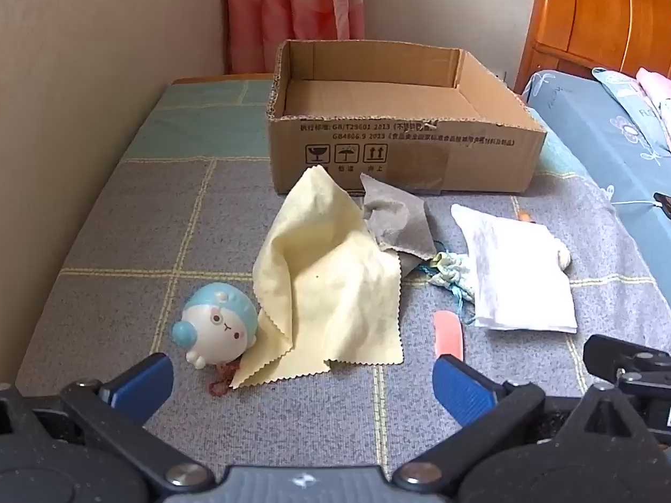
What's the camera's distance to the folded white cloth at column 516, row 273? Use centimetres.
approx. 26.7 centimetres
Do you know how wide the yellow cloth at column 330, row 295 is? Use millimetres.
approx. 101 millimetres
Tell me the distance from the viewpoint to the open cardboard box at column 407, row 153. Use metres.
approx. 0.321 metres
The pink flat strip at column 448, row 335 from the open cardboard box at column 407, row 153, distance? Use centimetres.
approx. 15.7 centimetres
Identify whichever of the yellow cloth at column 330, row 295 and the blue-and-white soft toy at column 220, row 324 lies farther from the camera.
the yellow cloth
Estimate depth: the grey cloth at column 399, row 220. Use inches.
approx. 11.1 inches
